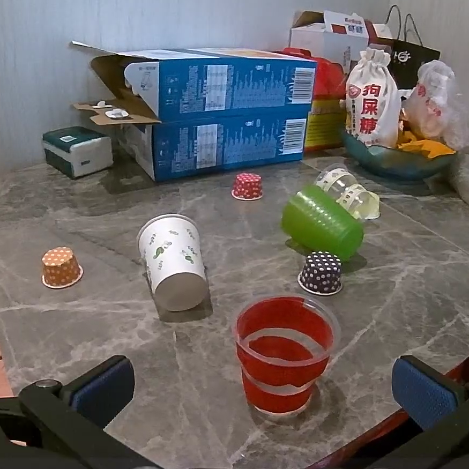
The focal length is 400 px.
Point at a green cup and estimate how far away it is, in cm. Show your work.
Pixel: (314, 220)
Edge pixels: (289, 199), (354, 253)
Size in the image = √((354 - 289)² + (253 - 199)²) = 85 px
Real size ≈ 10.0 cm
Depth = focal length × real size / size in the image = 400 × 10.0 / 85 = 47.1 cm
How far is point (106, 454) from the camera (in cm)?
6.4
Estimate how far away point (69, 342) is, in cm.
33.6
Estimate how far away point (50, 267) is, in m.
0.387
